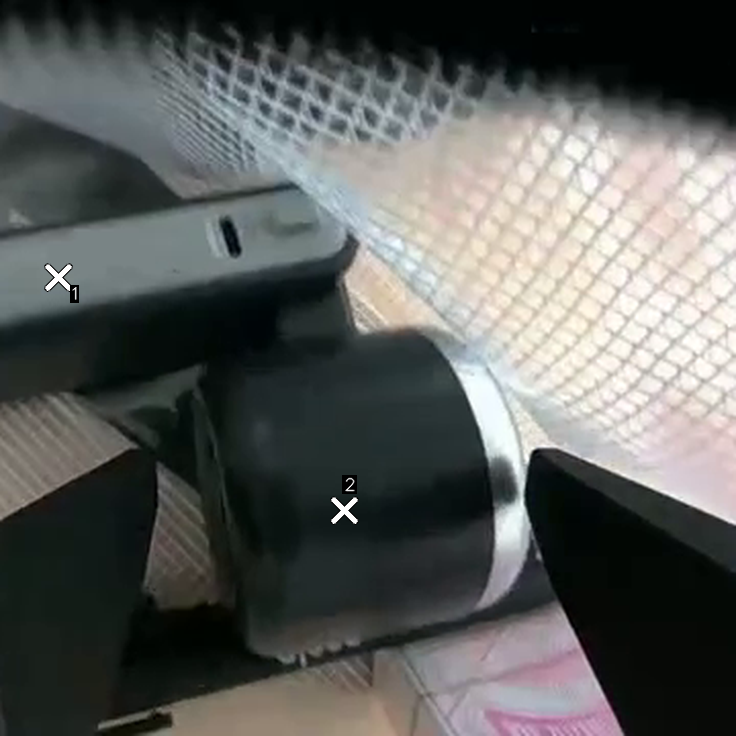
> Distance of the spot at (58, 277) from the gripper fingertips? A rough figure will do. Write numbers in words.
Fifty-nine millimetres
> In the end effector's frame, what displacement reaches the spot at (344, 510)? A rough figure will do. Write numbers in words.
Left: four millimetres; down: zero millimetres; back: eight millimetres
